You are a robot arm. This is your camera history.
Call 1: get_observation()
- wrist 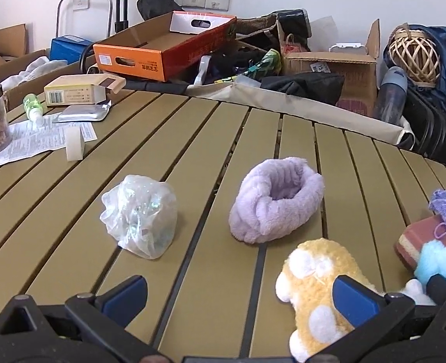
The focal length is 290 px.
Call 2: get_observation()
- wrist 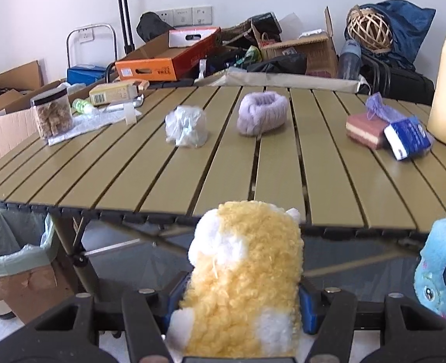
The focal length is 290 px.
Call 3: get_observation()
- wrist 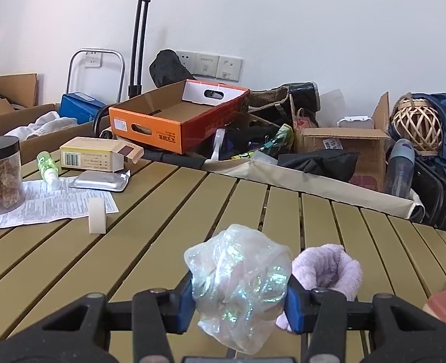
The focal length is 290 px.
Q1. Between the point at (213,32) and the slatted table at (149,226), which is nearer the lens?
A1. the slatted table at (149,226)

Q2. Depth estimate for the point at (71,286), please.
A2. about 24.2 cm

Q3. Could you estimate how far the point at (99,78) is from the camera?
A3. about 114.4 cm

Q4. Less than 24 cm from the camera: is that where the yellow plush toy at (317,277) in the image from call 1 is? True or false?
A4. true

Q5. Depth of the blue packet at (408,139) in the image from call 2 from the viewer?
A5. about 36.7 cm

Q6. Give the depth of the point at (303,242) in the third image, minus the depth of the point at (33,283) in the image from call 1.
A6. 19.0 cm

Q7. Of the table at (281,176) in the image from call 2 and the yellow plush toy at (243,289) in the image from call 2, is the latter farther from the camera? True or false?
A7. false

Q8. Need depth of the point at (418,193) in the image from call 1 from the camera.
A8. about 37.1 cm

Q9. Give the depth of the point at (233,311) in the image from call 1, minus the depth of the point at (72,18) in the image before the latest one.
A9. -99.3 cm

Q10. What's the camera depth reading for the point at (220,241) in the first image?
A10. about 26.0 cm

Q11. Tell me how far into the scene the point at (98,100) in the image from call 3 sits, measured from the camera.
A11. about 117.5 cm

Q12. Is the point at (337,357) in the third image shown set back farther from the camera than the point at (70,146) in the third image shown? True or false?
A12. false

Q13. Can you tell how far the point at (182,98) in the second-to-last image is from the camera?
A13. about 68.9 cm

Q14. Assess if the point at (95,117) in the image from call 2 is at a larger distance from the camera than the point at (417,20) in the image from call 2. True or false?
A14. false

